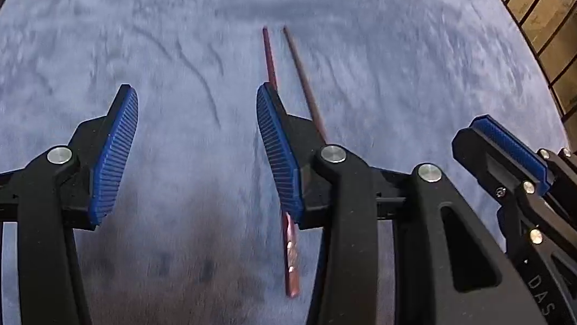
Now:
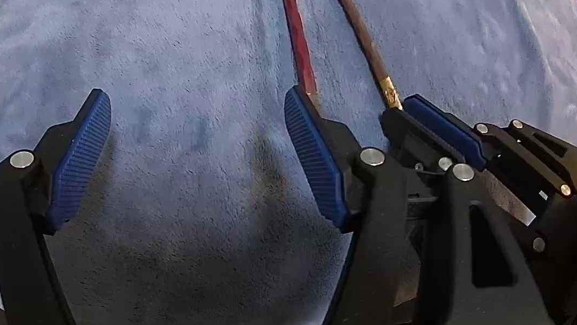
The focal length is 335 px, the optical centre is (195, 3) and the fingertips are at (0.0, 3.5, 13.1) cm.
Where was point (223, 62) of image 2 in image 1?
[226, 219]
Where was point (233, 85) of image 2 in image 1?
[232, 236]
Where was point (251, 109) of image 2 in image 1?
[245, 256]
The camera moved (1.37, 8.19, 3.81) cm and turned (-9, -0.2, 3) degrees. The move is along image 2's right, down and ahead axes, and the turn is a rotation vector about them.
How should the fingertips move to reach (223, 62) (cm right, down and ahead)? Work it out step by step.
Same point in image 1: (226, 219)
Lens distortion: too large to triangulate
Estimated depth ≈ 17.3 cm
Right of the camera = (x − centre x) × depth / focal length = (223 − 195) × 17.3 / 335 = 1.4 cm
Down from the camera = (y − centre y) × depth / focal length = (62 − 3) × 17.3 / 335 = 3.0 cm
From the fingertips = (right, down, depth) − fingertips = (1.4, 3.0, 17.3) − (0.0, 3.5, 13.1) = (1.4, -0.5, 4.2) cm
Would the fingertips close on that exact spot? no
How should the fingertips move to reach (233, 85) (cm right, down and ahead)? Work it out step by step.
Same point in image 1: (232, 236)
Lens distortion: too large to triangulate
Estimated depth ≈ 16.6 cm
Right of the camera = (x − centre x) × depth / focal length = (233 − 195) × 16.6 / 335 = 1.9 cm
Down from the camera = (y − centre y) × depth / focal length = (85 − 3) × 16.6 / 335 = 4.1 cm
From the fingertips = (right, down, depth) − fingertips = (1.9, 4.1, 16.6) − (0.0, 3.5, 13.1) = (1.9, 0.6, 3.5) cm
Would the fingertips close on that exact spot? no
